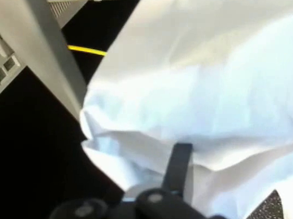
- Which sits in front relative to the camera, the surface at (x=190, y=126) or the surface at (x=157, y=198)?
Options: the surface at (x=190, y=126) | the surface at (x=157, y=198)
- the surface at (x=157, y=198)
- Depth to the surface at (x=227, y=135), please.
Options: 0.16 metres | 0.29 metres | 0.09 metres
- 0.16 metres
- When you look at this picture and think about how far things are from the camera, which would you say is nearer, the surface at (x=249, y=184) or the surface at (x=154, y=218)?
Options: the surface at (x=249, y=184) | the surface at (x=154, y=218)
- the surface at (x=154, y=218)
